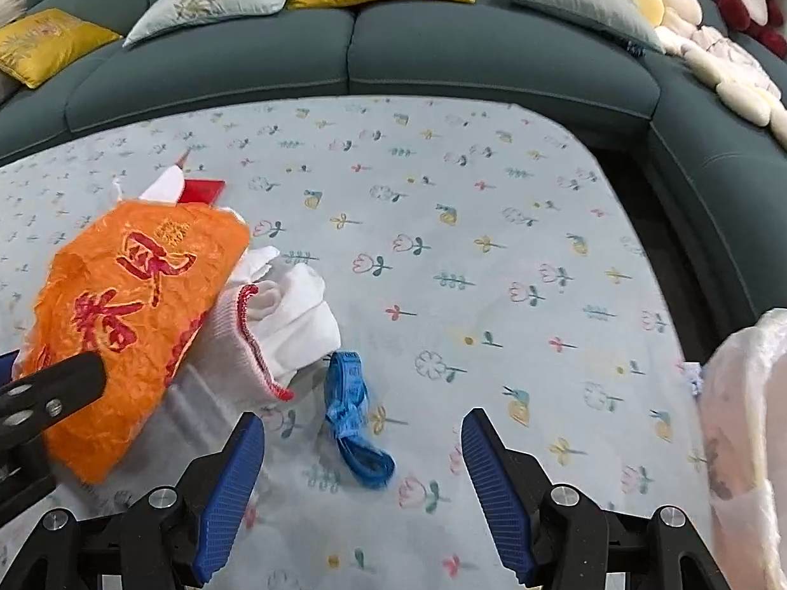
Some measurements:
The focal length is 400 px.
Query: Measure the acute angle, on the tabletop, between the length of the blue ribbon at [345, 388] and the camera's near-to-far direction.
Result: 22 deg
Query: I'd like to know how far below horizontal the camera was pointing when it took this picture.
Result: 55 deg
